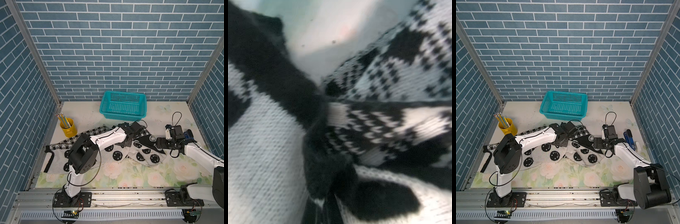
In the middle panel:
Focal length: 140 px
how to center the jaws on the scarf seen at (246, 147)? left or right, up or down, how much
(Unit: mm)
About 44 mm left and 31 mm up.

